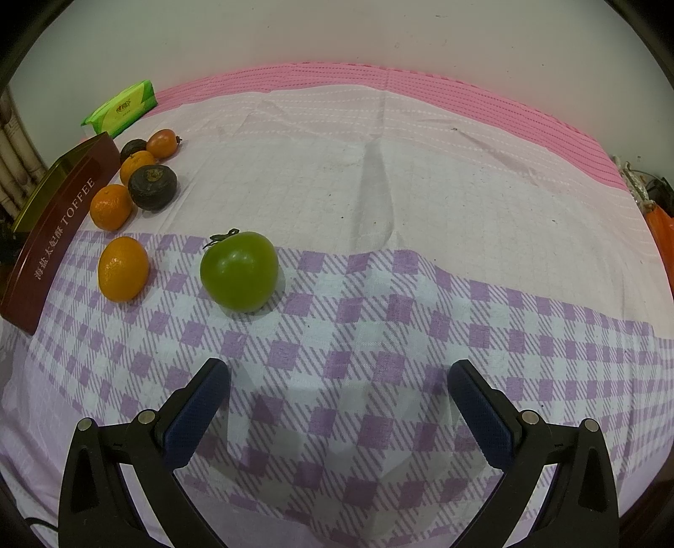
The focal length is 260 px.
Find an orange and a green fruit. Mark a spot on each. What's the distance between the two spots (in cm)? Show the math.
Orange: at (123, 269), depth ≈ 10.6 cm
Green fruit: at (239, 271), depth ≈ 10.0 cm
Offset across the image ≈ 7.8 cm
Depth offset = 10.6 − 10.0 = 0.6 cm
Straight-line distance = √(offset across the image² + depth offset²) = √(7.8² + 0.6²) = 7.8 cm
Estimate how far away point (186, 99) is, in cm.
28.1
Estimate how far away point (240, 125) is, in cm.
20.9
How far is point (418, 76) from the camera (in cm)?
28.4
